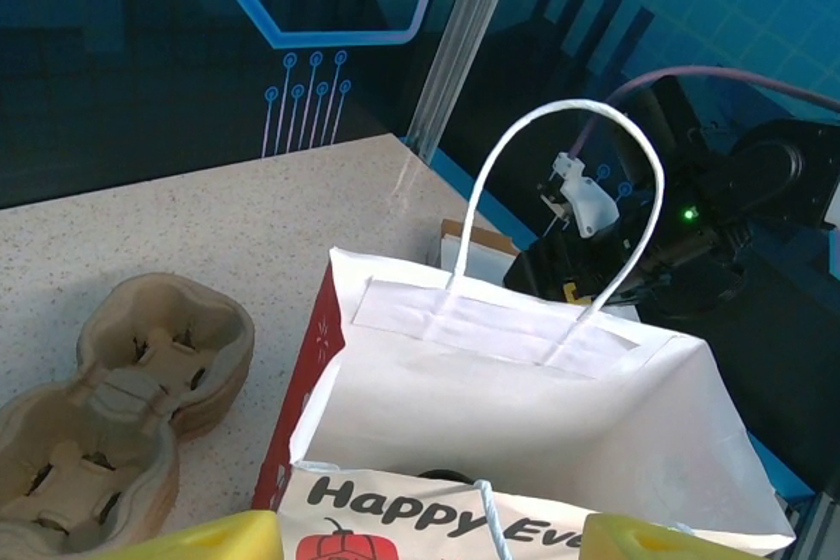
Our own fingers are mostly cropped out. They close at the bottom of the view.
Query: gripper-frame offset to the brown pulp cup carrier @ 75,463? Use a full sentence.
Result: Using the gripper's own axes, the move from the fingertips to the brown pulp cup carrier @ 75,463 is 22.7 centimeters left, 15.6 centimeters down and 20.2 centimeters forward.
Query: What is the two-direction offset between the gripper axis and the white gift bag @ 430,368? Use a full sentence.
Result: The in-plane displacement from the gripper axis to the white gift bag @ 430,368 amounts to 0.1 centimeters left and 8.6 centimeters down.
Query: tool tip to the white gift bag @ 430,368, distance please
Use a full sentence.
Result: The distance separating the white gift bag @ 430,368 from the fingertips is 22.3 centimeters.
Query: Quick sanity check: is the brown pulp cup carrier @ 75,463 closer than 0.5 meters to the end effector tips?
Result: yes
